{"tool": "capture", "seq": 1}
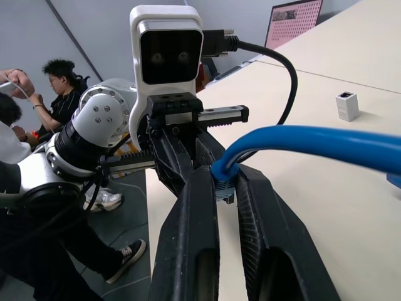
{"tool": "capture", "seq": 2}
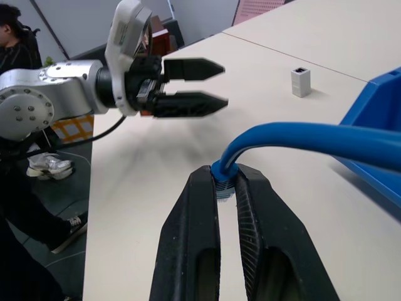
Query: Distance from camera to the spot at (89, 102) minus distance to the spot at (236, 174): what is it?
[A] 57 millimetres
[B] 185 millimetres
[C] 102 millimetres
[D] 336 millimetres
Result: B
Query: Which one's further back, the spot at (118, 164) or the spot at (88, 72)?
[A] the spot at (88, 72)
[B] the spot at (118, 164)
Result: B
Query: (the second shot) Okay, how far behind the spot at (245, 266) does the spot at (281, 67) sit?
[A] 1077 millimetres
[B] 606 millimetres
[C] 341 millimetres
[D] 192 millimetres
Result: C
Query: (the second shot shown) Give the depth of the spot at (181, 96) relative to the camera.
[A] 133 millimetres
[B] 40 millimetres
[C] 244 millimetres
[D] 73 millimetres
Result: C
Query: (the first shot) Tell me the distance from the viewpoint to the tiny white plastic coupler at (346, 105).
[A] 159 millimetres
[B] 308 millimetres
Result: B
